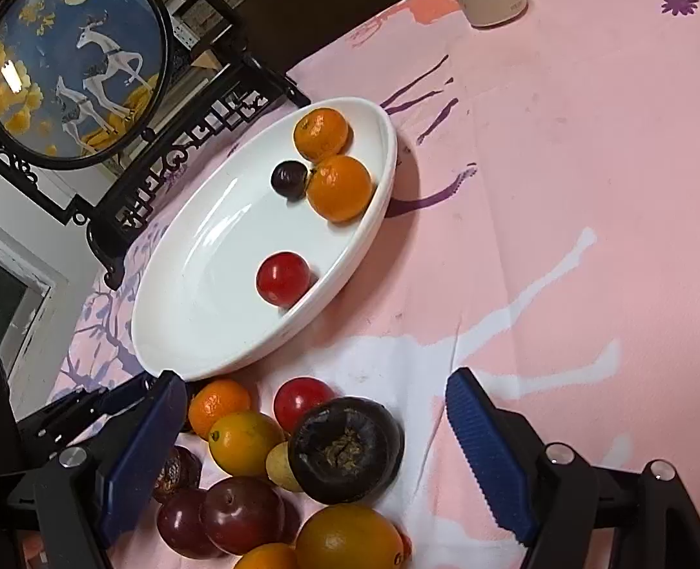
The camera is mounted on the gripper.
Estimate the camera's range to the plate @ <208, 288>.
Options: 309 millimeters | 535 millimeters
309 millimeters
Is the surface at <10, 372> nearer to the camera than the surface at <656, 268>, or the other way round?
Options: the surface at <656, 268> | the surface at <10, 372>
the surface at <656, 268>
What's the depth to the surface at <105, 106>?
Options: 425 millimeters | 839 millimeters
425 millimeters
